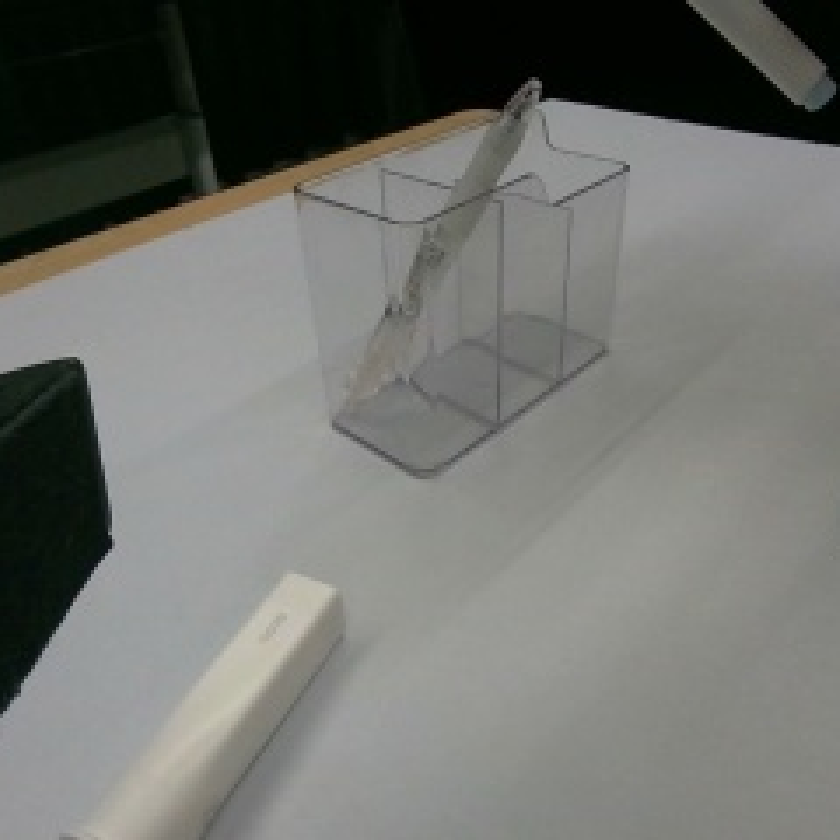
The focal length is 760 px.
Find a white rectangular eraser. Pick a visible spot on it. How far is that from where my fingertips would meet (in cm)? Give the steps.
Where the fingertips would meet: pixel (489, 463), depth ≈ 11.2 cm
White rectangular eraser: pixel (159, 806), depth ≈ 17.0 cm
Forward = object depth − fingertip depth = 17.0 − 11.2 = 5.8 cm
Right of the fingertips ≈ -6.9 cm
Down from the fingertips ≈ 8.1 cm
Straight-line distance = √(forward² + right² + down²) = √(5.8² + (-6.9)² + 8.1²) = 12.1 cm
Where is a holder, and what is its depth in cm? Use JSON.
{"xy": [519, 306], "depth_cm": 28.4}
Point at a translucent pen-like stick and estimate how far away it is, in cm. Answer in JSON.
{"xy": [810, 75], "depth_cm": 23.0}
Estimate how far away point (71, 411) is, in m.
0.079
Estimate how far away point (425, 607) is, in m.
0.240
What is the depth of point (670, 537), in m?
0.259
